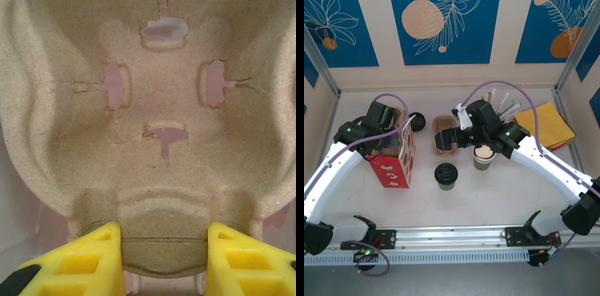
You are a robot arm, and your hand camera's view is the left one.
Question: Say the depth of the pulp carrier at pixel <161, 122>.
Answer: It's roughly 11.7 cm from the lens.

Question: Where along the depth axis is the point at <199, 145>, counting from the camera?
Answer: The depth is 10.9 cm.

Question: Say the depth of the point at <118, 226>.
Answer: Close to 8.8 cm.

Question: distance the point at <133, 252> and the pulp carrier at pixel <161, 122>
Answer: I get 5.9 cm.

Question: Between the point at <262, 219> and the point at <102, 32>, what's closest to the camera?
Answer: The point at <262, 219>, by the look of it.

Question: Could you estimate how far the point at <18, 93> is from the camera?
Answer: It's about 8.0 cm away.

